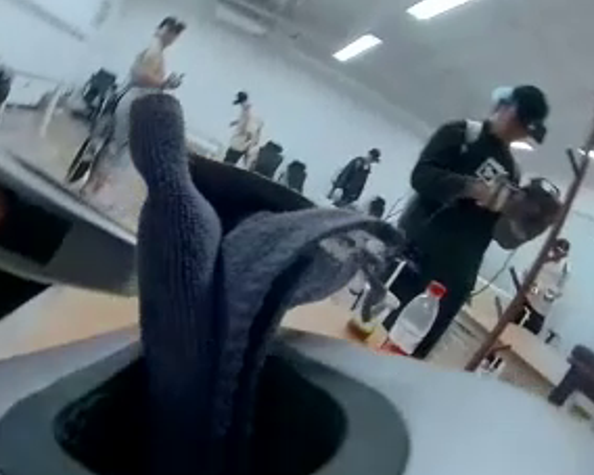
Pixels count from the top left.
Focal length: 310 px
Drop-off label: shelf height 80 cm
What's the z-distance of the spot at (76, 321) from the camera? roughly 1 foot
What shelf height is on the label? 80 cm
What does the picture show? It shows a tilted close-up of a dark grey-blue cloth, with people standing in a bright room behind it.
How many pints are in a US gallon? 8 pints
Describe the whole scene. A dark grey-blue cloth is close to the camera, standing up from a dark opening in a pale surface. Behind it is a bright room with white walls and ceiling lights, where several people are standing, including one in black clothes and a dark cap. A clear bottle with a red cap stands on a table, and the whole view is tilted.
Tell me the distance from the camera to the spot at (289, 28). roughly 16 feet
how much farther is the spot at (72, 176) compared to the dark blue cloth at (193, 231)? roughly 8 feet
